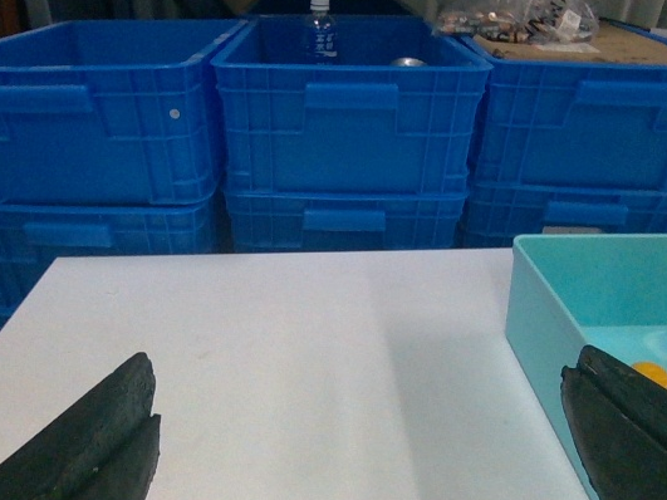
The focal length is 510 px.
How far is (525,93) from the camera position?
0.608m

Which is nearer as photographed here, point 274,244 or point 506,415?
point 506,415

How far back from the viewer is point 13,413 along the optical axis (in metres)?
0.390

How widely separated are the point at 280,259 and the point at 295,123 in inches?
6.20

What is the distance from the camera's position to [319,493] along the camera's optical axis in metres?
0.339

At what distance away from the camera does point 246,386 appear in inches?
16.55

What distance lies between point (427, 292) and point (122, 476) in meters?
0.476

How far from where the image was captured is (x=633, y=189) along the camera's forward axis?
0.666 metres

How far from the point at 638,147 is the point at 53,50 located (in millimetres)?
846

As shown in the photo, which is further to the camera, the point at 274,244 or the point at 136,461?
the point at 274,244

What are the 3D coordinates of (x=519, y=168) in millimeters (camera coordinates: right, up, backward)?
(238, 104, -656)

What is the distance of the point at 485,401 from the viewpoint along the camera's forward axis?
1.341 ft

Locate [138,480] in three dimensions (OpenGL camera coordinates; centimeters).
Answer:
(-3.5, -4.1, -9.0)

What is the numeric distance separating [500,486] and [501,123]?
435 mm

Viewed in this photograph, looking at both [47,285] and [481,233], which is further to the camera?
[481,233]

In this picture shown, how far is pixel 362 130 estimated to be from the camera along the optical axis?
585 mm

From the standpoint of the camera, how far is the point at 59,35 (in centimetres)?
78.9

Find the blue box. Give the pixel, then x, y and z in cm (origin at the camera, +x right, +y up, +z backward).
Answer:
(535, 309), at (15.7, -4.6, -39.8)
